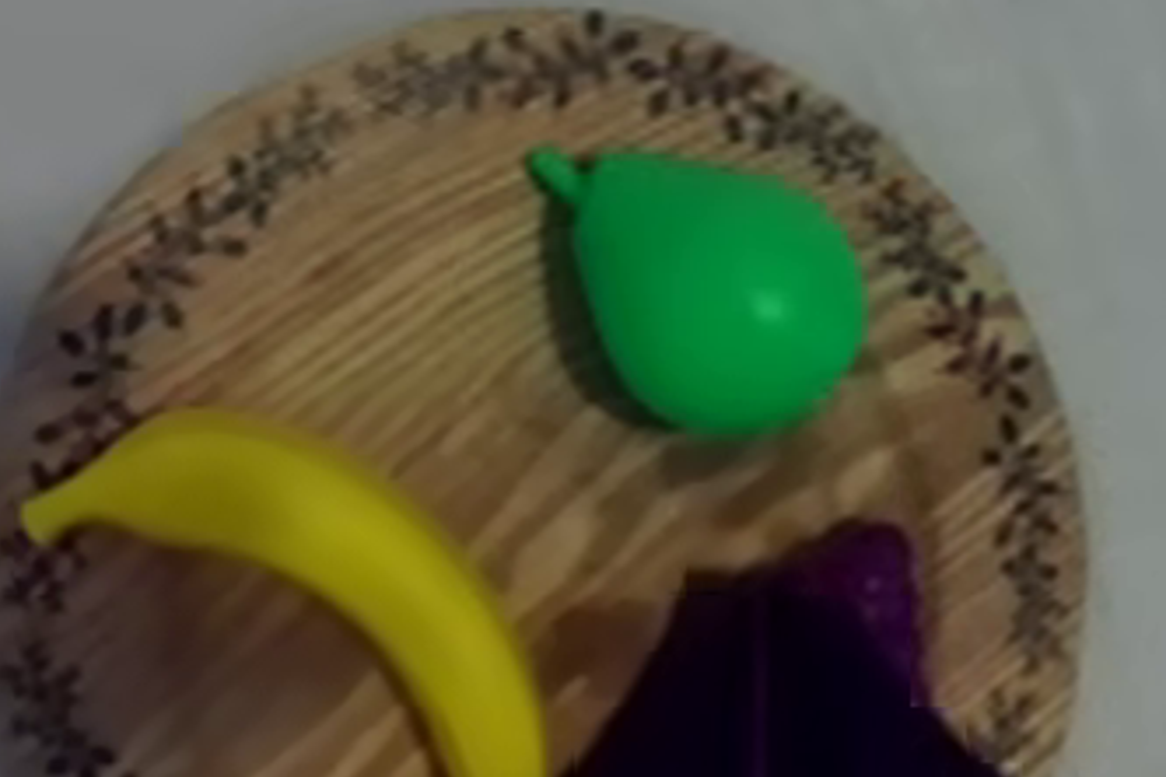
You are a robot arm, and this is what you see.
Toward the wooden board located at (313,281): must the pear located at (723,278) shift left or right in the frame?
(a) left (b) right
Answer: (a) left
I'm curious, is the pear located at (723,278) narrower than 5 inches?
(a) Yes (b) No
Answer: (a) Yes
